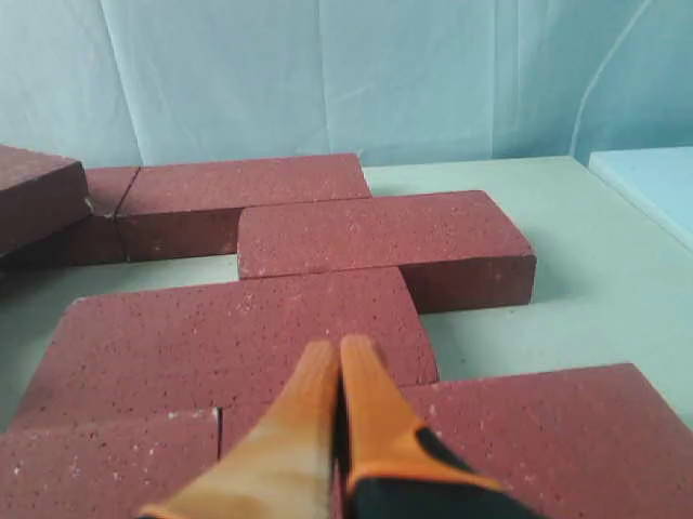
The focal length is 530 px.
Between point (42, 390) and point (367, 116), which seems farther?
point (367, 116)

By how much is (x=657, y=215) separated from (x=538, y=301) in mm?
207

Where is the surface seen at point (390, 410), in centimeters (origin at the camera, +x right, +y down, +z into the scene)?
(0.7, 2.8, 8.5)

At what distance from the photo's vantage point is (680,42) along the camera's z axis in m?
0.682

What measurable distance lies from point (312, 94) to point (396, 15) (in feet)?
0.451

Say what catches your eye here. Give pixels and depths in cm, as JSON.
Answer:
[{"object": "flat bricks", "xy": [239, 330], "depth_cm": 34.6}]

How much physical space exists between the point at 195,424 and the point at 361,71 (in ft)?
1.647

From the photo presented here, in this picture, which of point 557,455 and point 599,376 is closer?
point 557,455

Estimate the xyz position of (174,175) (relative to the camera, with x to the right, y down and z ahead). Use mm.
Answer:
(-178, -64, 558)

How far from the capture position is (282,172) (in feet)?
1.838

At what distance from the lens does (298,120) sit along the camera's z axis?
69.1 centimetres

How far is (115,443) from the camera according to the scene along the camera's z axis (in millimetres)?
270

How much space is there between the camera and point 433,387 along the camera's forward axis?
292mm

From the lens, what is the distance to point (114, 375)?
0.313 m

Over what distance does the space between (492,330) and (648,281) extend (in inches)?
6.25

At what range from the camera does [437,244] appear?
43.1cm

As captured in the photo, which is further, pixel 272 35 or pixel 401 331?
pixel 272 35

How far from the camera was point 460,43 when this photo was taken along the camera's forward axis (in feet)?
2.163
